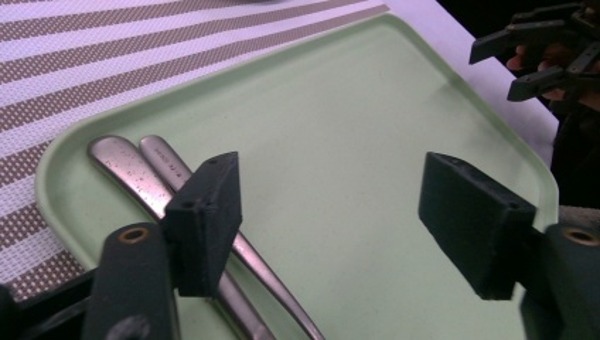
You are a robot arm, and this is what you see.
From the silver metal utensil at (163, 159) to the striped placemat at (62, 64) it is three inches.
